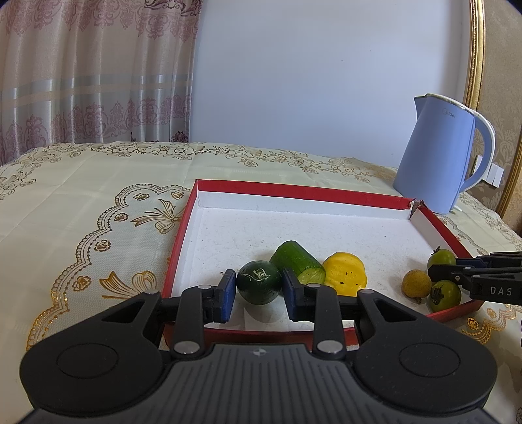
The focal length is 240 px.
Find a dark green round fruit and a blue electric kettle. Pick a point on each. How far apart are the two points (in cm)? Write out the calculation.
Dark green round fruit: pixel (258, 282), depth ≈ 14.0 cm
Blue electric kettle: pixel (437, 156), depth ≈ 37.1 cm
Difference across the image ≈ 38.0 cm
Depth difference = 37.1 − 14.0 = 23.1 cm
Total distance = √(difference across the image² + depth difference²) = √(38.0² + 23.1²) = 44.5 cm
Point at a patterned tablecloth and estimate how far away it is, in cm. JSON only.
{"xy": [82, 202], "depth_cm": 25.7}
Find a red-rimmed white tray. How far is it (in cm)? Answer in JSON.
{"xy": [295, 189], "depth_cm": 29.1}
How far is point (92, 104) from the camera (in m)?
0.64
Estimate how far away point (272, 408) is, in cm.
3.9
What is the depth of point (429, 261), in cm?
21.5
